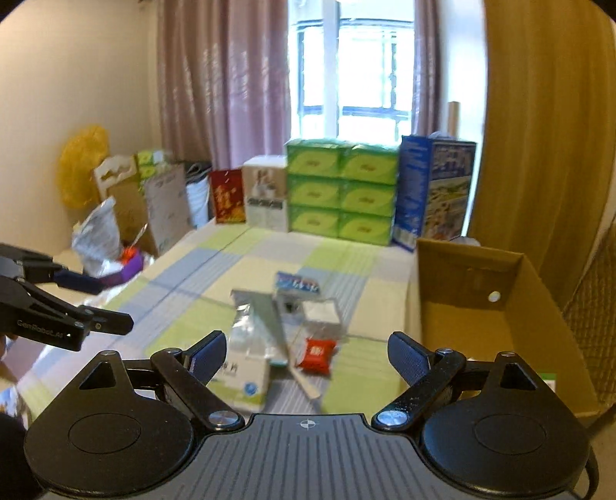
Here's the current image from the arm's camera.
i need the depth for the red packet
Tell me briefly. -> It's roughly 389 millimeters from the lens.
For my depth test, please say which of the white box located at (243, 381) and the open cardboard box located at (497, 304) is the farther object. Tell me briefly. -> The open cardboard box sits farther back.
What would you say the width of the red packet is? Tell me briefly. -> Just about 39 millimeters.
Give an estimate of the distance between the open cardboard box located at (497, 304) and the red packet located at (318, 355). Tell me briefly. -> approx 361 millimeters
